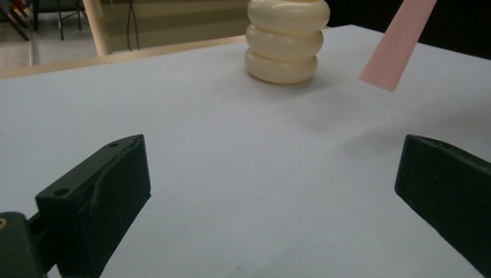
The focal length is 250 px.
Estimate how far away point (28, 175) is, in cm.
18.4
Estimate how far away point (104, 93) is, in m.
0.291
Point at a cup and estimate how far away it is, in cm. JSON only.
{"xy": [284, 39], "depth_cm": 30.0}
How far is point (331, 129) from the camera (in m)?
0.259
